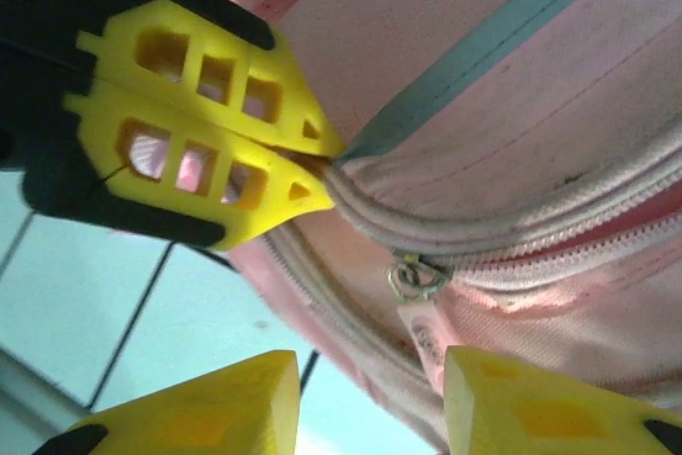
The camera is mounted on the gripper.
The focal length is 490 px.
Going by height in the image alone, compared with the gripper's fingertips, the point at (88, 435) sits lower.
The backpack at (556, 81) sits 11.5 cm from the camera.
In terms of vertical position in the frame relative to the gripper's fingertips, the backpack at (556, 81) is further up.
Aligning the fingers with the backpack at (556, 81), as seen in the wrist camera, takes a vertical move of 4.5 cm up.
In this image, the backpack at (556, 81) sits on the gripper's right.
